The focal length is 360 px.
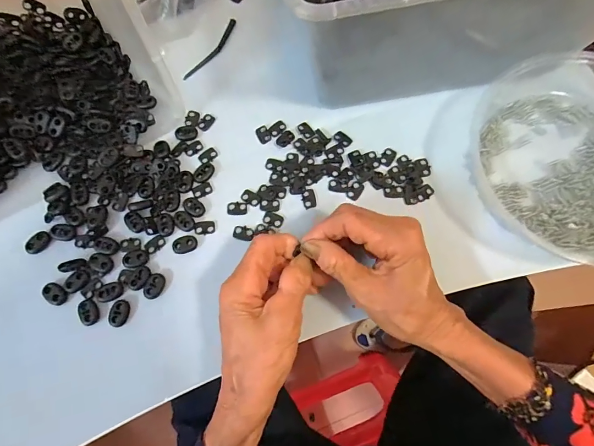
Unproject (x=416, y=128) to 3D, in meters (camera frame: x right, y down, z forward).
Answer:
(0.116, -0.093, 0.352)

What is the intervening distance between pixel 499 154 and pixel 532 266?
107 mm

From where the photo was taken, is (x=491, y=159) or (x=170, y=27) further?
(x=170, y=27)

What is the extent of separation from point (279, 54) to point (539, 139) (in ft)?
0.883

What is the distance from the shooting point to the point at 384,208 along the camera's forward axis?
0.335 m

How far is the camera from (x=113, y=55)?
1.214ft

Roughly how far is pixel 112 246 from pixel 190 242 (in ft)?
0.223

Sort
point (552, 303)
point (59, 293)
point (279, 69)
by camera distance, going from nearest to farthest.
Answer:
point (59, 293) → point (279, 69) → point (552, 303)

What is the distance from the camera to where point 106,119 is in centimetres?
34.3

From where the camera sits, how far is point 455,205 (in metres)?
0.330

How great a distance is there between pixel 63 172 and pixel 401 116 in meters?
0.326

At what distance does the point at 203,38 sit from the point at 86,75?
0.125 metres

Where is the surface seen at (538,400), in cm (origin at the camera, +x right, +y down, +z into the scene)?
(16.3, 11.9, 24.3)

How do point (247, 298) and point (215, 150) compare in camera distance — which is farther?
point (215, 150)

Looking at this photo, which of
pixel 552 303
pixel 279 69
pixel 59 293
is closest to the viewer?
pixel 59 293

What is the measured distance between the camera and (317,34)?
358 mm

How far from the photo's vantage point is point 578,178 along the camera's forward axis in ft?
1.056

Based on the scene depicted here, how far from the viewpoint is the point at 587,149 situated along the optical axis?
334 mm

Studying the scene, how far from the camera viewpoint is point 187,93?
0.369 meters

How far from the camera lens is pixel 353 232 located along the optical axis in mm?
253

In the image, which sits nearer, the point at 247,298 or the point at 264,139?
the point at 247,298

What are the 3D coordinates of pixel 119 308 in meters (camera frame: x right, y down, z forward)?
(-0.150, 0.072, 0.304)
